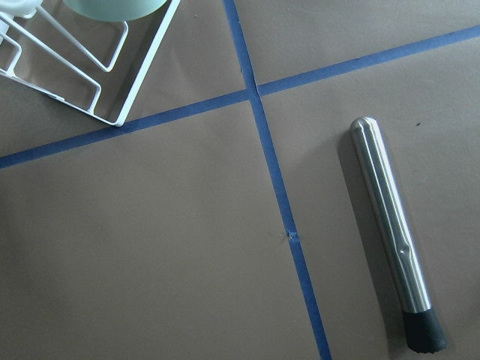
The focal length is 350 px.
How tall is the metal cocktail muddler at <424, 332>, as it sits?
1.0 inches
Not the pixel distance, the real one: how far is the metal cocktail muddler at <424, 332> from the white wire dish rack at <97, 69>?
14.3 inches
